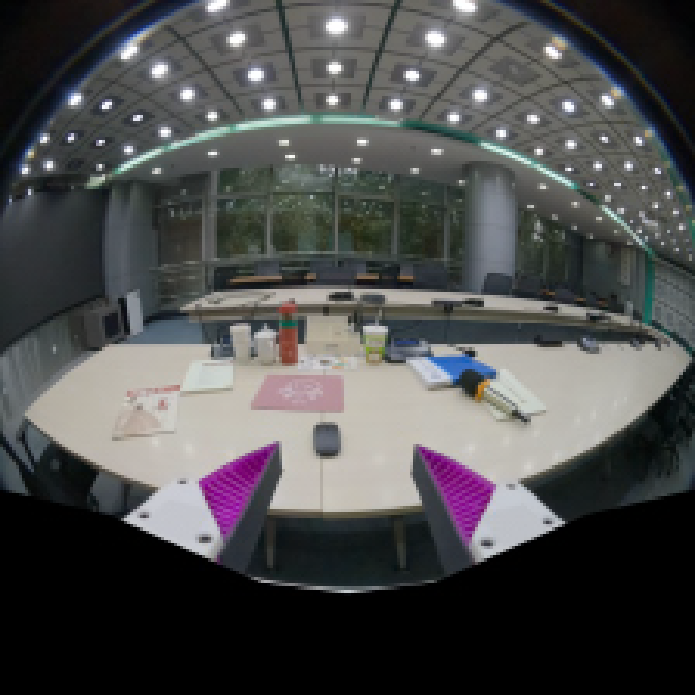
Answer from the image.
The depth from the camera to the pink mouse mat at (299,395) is 78 centimetres.
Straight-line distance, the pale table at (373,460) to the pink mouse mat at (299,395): 33 centimetres.
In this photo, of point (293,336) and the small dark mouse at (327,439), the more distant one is point (293,336).
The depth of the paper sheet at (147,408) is 64 centimetres.
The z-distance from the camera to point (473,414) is 69 centimetres.
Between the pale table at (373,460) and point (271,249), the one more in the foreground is the pale table at (373,460).
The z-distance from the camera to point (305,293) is 257 centimetres.
